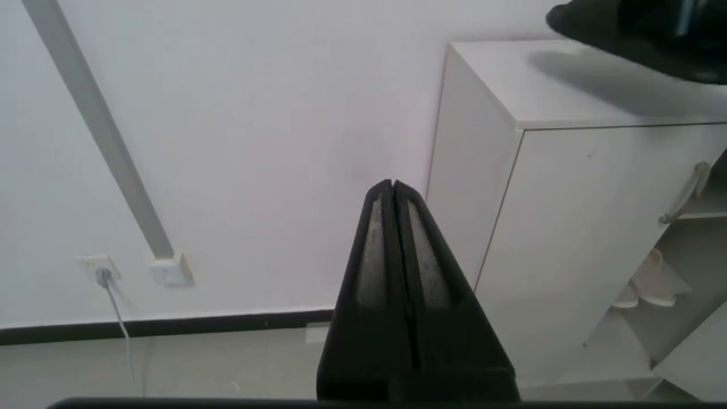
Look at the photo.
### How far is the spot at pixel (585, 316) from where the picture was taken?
25.2 inches.

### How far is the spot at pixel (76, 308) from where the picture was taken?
37.8 inches.

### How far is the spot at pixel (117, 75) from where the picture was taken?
23.1 inches.

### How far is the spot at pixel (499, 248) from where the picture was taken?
18.6 inches.

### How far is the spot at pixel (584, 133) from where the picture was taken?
14.8 inches.

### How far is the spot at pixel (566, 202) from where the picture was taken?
17.1 inches.

